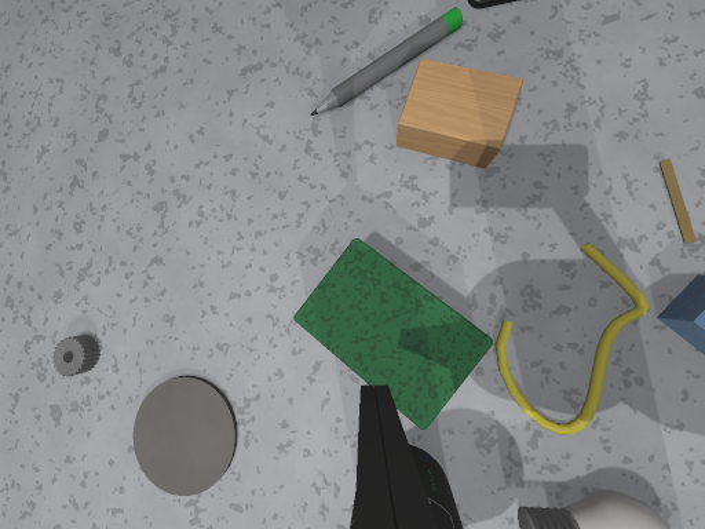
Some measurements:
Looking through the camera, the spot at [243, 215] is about 23 centimeters away.
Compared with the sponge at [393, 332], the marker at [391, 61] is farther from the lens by 4 centimeters.
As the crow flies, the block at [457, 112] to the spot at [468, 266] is 11 centimeters.
